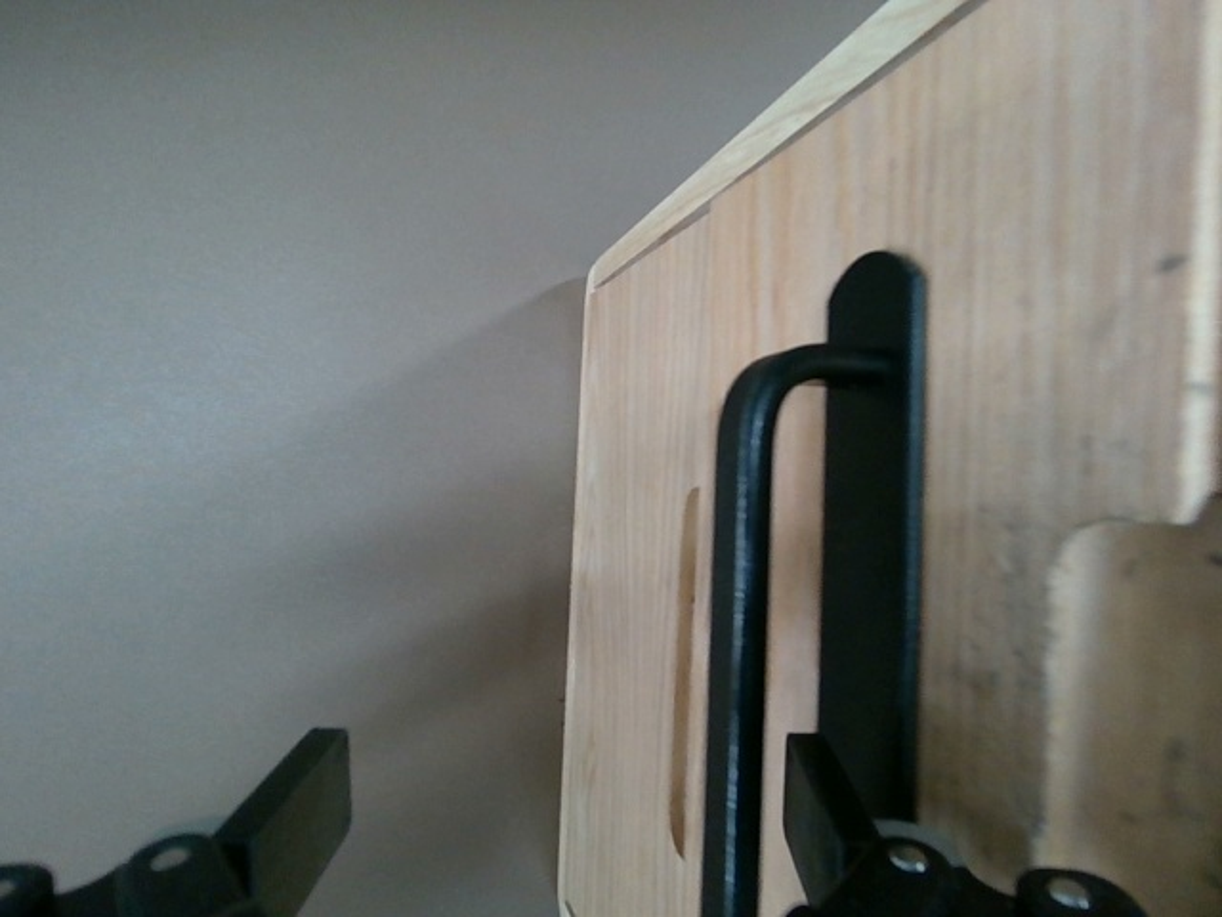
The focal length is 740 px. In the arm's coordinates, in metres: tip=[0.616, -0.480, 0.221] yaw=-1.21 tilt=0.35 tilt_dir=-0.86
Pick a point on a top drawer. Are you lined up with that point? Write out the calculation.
Top drawer: at (650, 633)
Spot straight below the gripper: (448, 555)
Gap right in the picture: about 0.061 m
Gap up in the picture: about -0.016 m
Picture right, in the arm's axes = (cos(yaw), sin(yaw)) = (cos(-1.21), sin(-1.21)) = (0.353, -0.936)
Picture up, in the arm's axes = (-sin(yaw), cos(yaw)) = (0.936, 0.353)
Move = gap right * picture right + gap up * picture up = 0.061 * (0.353, -0.936) + (-0.016) * (0.936, 0.353) = (0.007, -0.063) m
Goal = tip + move = (0.616, -0.480) + (0.007, -0.063) = (0.623, -0.543) m
Length of the move = sqrt(0.007^2 + (-0.063)^2) = 0.063 m
Lined up (within 0.02 m)? 0.063 >= 0.02, so no
